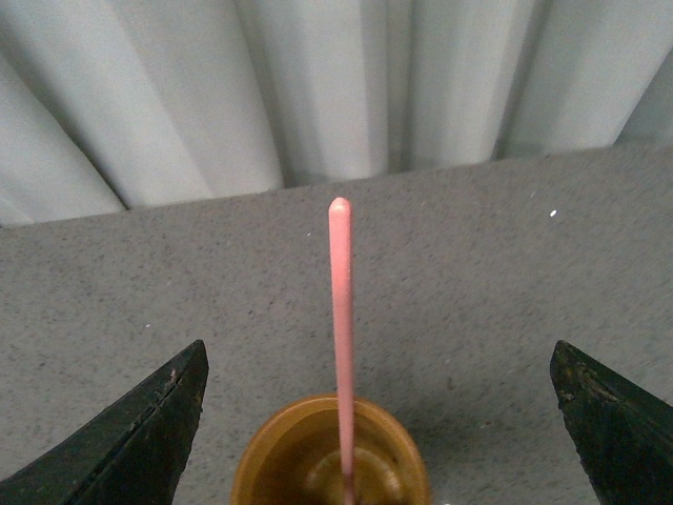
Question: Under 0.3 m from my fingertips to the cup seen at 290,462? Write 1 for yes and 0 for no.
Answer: 1

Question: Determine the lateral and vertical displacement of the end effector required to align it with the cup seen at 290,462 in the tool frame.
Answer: 0.031 m left and 0.120 m down

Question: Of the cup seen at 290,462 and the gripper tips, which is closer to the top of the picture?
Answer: the gripper tips

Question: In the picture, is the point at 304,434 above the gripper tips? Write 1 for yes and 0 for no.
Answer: 0

